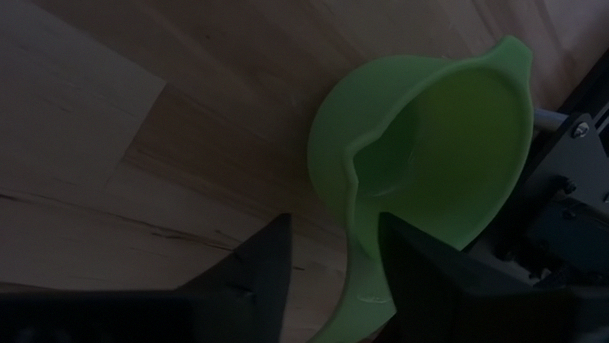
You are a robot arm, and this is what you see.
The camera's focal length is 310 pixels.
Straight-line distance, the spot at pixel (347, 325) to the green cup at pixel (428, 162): 8.5 cm.
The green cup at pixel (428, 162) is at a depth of 15.2 cm.
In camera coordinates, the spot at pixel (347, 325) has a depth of 13.1 cm.
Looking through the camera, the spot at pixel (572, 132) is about 18.1 cm away.
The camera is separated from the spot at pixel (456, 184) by 14.7 cm.
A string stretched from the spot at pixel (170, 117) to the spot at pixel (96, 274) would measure 7.0 cm.
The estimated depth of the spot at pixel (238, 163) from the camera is 12.6 cm.
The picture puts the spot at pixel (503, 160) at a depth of 13.2 cm.
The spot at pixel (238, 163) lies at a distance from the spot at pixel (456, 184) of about 10.2 cm.
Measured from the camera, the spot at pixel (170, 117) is 10.7 cm away.
